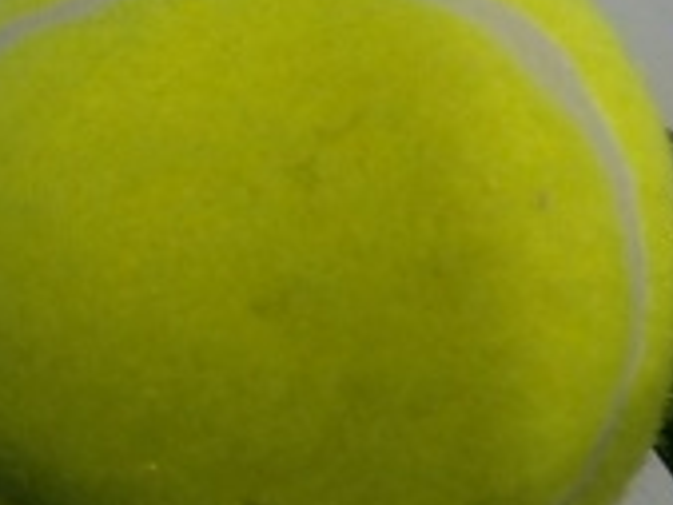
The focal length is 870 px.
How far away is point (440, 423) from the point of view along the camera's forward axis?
2.57 inches

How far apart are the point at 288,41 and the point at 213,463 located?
0.103 feet

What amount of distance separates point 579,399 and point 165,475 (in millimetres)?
31

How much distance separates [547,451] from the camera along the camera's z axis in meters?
0.068

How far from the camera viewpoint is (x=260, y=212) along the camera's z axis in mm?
63

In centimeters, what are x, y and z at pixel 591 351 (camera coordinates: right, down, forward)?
(1.8, 0.7, 6.8)

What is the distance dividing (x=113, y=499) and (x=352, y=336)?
0.84 inches

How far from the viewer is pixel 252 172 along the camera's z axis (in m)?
0.062

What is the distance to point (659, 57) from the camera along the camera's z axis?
14.7 cm

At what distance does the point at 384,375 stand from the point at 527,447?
12 mm

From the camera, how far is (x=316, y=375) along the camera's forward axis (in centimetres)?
6.3

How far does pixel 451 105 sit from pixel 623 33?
9.4 centimetres

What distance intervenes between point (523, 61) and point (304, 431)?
0.032 meters

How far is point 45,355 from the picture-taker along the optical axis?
6.3cm

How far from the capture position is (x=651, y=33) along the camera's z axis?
0.147 m

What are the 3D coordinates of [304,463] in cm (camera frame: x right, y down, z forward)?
(-0.3, 1.5, 6.4)

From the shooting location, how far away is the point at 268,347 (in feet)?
0.206

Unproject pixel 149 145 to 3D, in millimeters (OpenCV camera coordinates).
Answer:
(-14, -8, 62)
